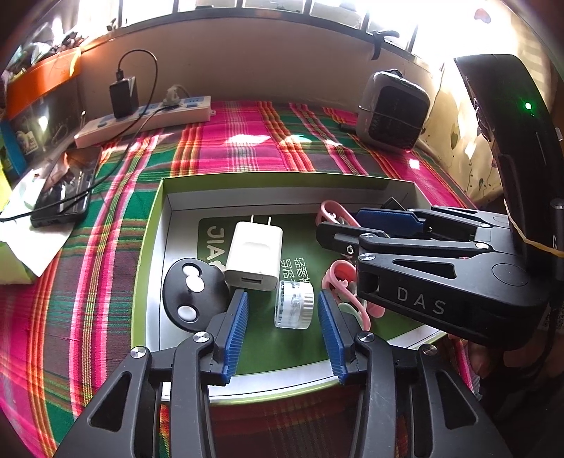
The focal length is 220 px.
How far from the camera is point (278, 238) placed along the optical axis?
0.14 meters

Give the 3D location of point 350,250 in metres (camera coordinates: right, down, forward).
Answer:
(0.040, 0.006, 0.121)

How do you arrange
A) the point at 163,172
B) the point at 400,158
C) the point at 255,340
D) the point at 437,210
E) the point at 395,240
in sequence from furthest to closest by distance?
1. the point at 400,158
2. the point at 163,172
3. the point at 437,210
4. the point at 255,340
5. the point at 395,240

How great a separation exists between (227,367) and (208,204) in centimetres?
13.1

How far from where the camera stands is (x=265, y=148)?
0.820ft

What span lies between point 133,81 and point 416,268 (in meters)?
0.42

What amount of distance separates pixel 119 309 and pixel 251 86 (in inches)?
18.28

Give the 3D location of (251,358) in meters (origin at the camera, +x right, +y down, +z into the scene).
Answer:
(-0.017, 0.068, 0.110)

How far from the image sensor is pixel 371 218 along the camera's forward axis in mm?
159

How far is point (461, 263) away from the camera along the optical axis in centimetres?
6.0

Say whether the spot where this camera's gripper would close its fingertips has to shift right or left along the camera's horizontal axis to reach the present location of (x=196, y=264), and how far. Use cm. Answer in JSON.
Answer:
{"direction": "left", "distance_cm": 5.0}

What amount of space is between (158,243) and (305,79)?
455 mm

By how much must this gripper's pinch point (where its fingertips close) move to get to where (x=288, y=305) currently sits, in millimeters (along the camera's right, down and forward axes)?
(4, -1, -23)

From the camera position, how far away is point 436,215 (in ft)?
0.39

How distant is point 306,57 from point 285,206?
39.7 cm

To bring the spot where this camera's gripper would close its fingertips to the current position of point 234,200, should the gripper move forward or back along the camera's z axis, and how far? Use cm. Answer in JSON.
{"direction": "forward", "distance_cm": 4.0}

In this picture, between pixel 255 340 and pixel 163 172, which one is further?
pixel 163 172

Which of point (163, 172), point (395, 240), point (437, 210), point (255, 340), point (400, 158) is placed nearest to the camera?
point (395, 240)

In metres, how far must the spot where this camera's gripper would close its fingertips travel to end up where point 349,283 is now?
0.04

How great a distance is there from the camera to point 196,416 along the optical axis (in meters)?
0.04

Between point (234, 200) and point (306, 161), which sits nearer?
point (234, 200)

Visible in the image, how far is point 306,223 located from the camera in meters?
0.18

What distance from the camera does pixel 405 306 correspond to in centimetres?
6.6

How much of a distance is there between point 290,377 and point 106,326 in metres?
0.12

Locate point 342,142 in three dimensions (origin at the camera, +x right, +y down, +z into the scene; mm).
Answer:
(95, -150, 304)

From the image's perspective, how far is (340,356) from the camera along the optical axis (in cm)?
7.1

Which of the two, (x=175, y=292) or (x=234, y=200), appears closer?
(x=175, y=292)
